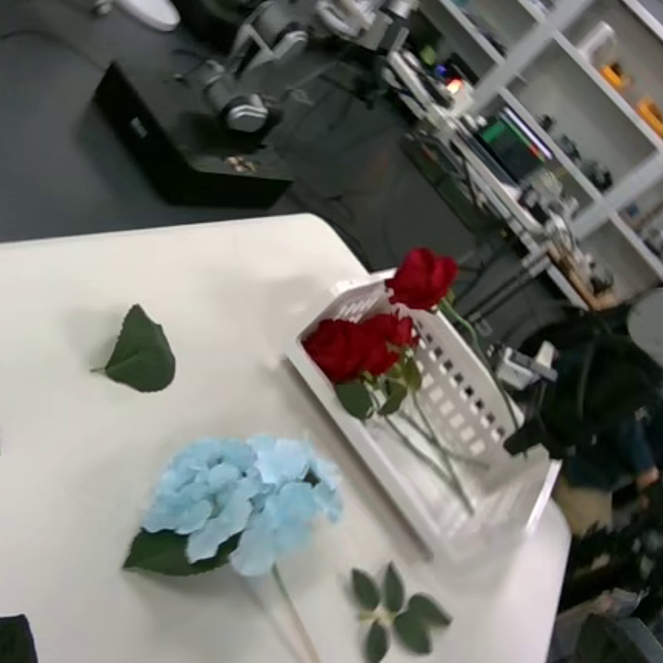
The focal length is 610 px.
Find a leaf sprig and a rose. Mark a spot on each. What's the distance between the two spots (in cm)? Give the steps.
Leaf sprig: at (414, 620), depth: about 62.8 cm
Rose: at (340, 351), depth: about 74.3 cm
Offset in the image plane: about 28.8 cm
Depth offset = 74.3 - 62.8 = 11.5 cm
Straight-line distance = sqrt(offset in the image plane^2 + depth offset^2) = sqrt(28.8^2 + 11.5^2) = 31.0 cm
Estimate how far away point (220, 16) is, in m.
3.443
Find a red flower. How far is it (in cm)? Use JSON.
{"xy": [422, 279], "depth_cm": 79.1}
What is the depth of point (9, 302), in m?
0.546
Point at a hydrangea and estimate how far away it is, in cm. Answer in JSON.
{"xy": [273, 497], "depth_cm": 47.3}
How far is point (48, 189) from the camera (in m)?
1.851
